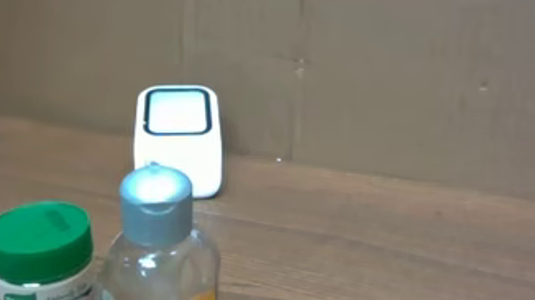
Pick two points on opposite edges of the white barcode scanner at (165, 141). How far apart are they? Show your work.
True size: about 8.8 cm
Edge pixels: (135, 141), (220, 141)
Size in pixels = 220 - 135 = 85 px
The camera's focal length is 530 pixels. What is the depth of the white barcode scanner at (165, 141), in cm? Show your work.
Depth = focal length * true size / size in pixels = 530 * 8.8 / 85 = 54.9 cm
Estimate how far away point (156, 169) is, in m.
0.229
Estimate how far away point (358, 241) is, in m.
0.487
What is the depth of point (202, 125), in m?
0.565
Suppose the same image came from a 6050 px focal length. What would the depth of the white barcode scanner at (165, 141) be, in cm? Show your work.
Depth = focal length * true size / size in pixels = 6050 * 8.8 / 85 = 626.4 cm
